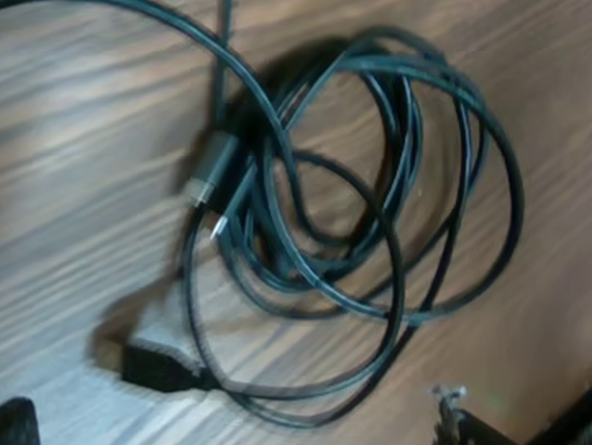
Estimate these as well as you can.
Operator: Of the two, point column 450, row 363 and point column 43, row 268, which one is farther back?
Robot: point column 450, row 363
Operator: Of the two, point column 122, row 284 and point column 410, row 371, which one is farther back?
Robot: point column 410, row 371
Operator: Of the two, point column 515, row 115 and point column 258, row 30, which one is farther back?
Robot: point column 515, row 115
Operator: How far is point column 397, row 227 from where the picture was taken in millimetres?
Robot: 271mm
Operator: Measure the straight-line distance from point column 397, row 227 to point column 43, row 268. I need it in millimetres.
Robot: 167mm
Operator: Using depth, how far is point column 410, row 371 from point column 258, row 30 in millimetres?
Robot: 199mm
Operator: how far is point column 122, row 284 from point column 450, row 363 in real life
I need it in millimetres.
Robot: 205mm
